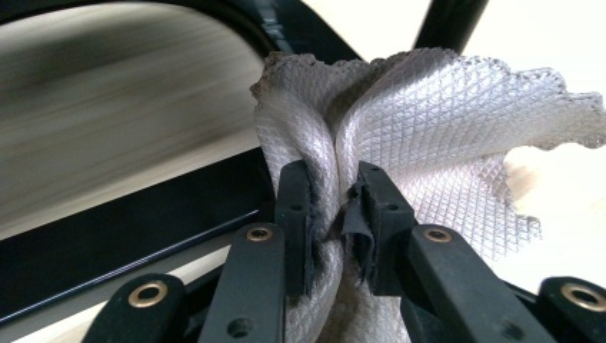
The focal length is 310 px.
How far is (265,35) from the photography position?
0.183 meters

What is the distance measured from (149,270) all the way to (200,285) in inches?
2.04

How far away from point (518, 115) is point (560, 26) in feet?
0.570

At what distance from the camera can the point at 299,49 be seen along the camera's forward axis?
173 millimetres

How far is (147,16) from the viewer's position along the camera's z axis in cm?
19.7

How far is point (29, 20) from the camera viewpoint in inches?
7.41

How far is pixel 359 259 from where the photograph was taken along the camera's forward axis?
0.084 m

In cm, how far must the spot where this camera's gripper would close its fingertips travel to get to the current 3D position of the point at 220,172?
4.6

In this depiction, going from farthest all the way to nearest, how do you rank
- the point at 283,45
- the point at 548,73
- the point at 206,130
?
the point at 283,45 > the point at 206,130 > the point at 548,73

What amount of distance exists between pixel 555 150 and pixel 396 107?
0.104 m

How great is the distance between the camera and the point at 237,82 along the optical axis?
0.165 metres

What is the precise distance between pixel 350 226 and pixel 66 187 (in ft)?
0.383

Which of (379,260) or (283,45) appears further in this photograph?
(283,45)

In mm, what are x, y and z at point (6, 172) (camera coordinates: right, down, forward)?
(-122, 0, 127)

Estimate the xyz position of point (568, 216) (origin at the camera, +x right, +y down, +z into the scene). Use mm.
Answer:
(109, 18, 126)

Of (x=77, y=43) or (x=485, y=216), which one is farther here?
(x=77, y=43)

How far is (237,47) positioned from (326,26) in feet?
0.179

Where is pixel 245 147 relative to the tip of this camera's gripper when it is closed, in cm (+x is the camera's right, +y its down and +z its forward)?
(-3.5, -1.8, 2.6)

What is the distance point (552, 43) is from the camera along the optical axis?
19.9 centimetres

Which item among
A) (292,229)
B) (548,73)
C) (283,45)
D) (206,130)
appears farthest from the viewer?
(283,45)

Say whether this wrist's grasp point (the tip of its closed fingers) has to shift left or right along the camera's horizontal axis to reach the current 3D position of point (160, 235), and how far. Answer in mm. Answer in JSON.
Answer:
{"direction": "left", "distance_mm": 61}

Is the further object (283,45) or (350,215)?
(283,45)

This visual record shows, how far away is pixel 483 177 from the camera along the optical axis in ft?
0.376

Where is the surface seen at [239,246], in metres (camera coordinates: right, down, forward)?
(-0.013, 0.015, 0.064)

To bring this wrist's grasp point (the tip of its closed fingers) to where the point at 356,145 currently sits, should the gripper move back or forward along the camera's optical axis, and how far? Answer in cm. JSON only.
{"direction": "back", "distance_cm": 1.9}

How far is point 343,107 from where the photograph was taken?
0.099 meters

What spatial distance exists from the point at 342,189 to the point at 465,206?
1.94 inches
